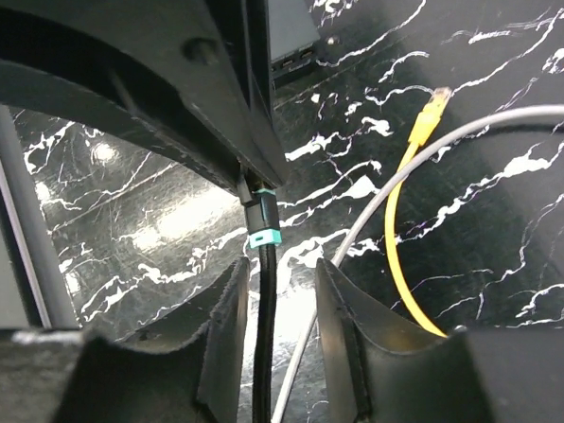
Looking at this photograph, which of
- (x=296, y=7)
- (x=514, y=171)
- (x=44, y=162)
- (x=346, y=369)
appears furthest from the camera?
(x=44, y=162)

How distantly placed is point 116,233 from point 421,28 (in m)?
0.29

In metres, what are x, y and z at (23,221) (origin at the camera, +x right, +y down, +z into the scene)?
(-0.234, 0.009, 0.333)

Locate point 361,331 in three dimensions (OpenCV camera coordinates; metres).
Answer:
(0.017, 0.025, 0.077)

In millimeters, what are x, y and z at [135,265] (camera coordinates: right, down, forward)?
(-119, 44, 301)

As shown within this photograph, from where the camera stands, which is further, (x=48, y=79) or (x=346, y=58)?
(x=346, y=58)

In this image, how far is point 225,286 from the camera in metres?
0.11

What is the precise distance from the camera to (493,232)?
0.812 feet

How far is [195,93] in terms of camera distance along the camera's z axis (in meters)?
0.10

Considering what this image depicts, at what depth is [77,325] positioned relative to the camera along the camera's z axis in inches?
11.99

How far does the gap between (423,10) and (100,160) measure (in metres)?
0.29

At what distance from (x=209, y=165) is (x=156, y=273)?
190 millimetres

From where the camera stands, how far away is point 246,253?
28.3 centimetres

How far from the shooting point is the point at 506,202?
249mm

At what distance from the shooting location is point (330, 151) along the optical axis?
0.921ft

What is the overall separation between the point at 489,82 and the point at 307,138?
137 millimetres

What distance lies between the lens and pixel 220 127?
0.368ft

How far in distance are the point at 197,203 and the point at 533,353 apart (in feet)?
0.92

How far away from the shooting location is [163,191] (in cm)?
30.6

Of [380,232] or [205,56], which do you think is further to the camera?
[380,232]

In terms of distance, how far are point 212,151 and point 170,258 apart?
0.18 metres

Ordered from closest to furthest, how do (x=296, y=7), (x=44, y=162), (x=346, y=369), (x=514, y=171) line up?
(x=346, y=369)
(x=514, y=171)
(x=296, y=7)
(x=44, y=162)

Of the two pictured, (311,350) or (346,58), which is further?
(346,58)
